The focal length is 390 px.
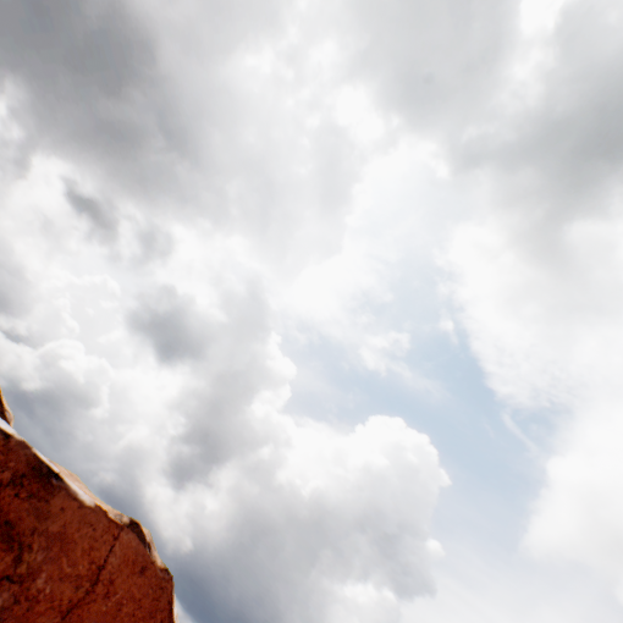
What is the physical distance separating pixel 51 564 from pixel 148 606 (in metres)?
6.04

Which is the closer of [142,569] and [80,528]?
[80,528]

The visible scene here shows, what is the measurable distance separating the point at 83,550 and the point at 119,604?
3379 mm

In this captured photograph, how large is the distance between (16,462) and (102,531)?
4319mm

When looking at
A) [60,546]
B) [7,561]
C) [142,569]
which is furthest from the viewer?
[142,569]

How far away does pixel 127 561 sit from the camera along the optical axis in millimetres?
15666

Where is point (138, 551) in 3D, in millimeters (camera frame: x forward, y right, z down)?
(16188, -7099, 9619)

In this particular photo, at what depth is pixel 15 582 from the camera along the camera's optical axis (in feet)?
40.6

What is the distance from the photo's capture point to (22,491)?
12175mm

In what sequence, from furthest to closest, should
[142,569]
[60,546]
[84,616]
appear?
[142,569] > [84,616] > [60,546]

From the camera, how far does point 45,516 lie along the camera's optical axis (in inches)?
493

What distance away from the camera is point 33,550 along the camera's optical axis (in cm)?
1255

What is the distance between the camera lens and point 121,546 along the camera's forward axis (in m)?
15.3

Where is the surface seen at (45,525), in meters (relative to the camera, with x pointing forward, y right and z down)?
(12.60, -8.58, 6.79)

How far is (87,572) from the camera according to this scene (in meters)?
14.2

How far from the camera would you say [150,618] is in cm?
1751

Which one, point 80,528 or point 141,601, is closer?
point 80,528

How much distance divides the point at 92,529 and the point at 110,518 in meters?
0.79

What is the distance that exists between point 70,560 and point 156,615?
6572 mm

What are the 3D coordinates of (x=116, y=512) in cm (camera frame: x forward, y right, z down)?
(1557, -775, 781)

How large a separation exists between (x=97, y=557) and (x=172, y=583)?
5394 millimetres

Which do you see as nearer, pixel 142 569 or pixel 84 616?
pixel 84 616

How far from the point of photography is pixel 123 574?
1556 cm
